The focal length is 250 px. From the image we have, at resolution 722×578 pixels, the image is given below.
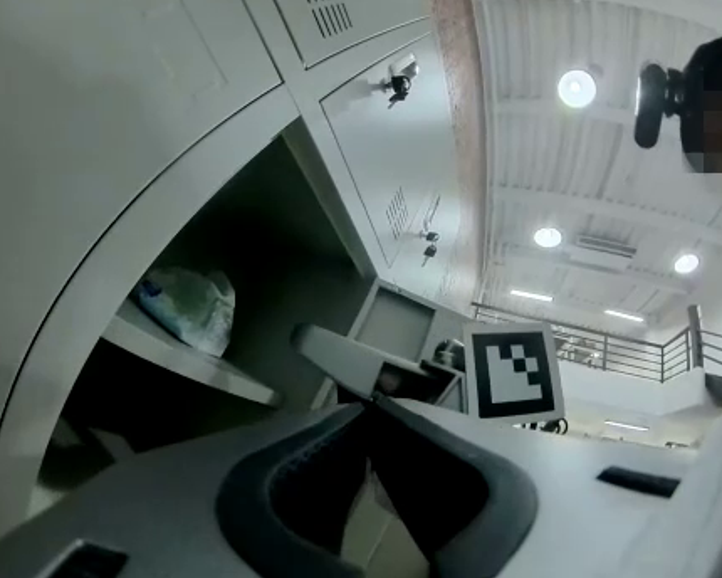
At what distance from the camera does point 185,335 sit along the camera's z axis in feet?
0.86

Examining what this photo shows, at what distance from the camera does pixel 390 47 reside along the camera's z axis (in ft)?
0.86

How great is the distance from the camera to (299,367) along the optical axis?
33.9cm

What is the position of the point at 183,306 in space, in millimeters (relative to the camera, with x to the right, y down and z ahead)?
(-218, 23, 278)

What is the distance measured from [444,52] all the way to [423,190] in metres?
1.89

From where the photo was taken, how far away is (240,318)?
423mm

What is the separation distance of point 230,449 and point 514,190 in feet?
16.26

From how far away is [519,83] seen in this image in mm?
2524

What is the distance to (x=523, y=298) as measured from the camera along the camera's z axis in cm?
528.7

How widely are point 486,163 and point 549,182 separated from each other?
114.7 centimetres

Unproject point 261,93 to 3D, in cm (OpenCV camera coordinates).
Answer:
(-7.5, -14.4, 15.2)

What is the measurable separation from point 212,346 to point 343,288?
7.86 inches

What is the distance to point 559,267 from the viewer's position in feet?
14.46

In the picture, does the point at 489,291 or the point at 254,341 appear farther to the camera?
the point at 489,291

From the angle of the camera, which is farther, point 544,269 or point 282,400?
point 544,269

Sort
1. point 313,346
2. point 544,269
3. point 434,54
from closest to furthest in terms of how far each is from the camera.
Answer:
point 313,346 < point 434,54 < point 544,269

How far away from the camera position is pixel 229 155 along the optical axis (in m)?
0.15

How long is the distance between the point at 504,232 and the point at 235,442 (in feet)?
18.45

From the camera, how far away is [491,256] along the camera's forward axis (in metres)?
5.24

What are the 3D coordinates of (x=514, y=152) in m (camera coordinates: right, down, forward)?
(2.468, -2.200, 3.372)

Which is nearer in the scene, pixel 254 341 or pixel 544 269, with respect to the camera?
pixel 254 341

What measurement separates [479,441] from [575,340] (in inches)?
231.89

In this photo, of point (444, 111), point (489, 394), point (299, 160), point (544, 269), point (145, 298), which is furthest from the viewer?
point (544, 269)
